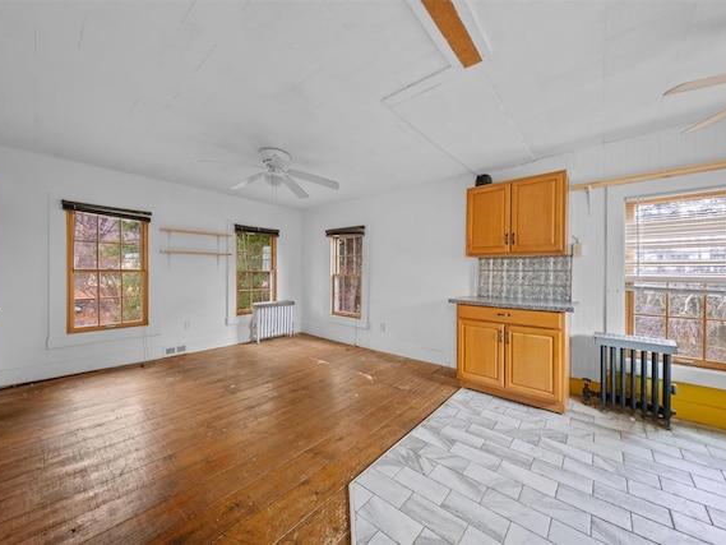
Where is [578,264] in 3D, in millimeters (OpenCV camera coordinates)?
(2227, -76, 3088)

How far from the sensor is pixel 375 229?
4934 mm

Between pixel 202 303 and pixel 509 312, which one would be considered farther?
pixel 202 303

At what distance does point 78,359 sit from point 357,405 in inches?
137

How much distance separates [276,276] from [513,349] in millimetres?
4247

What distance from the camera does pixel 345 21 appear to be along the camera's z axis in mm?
1534

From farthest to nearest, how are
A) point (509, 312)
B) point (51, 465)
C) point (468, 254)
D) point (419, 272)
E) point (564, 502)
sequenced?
1. point (419, 272)
2. point (468, 254)
3. point (509, 312)
4. point (51, 465)
5. point (564, 502)

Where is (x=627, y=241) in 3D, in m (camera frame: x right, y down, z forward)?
(2.53, -0.29, 2.85)

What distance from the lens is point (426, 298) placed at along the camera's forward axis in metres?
4.29

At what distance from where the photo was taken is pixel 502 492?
174 centimetres

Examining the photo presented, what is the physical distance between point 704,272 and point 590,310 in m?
0.87

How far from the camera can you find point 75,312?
12.4ft

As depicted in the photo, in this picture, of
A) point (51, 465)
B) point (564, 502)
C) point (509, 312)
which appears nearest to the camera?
point (564, 502)

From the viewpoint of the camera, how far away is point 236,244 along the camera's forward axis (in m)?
5.19

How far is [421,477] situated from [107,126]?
3772 millimetres

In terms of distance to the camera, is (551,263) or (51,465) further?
(551,263)

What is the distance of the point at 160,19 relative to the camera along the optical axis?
1.57 m

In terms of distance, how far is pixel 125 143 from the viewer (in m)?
3.12

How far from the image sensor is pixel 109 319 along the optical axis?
4030 millimetres

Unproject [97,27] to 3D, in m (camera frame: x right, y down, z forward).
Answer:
(-1.38, -1.28, 1.63)

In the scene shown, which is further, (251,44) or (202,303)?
(202,303)

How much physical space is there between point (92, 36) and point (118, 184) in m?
2.85

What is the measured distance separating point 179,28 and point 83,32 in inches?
21.1
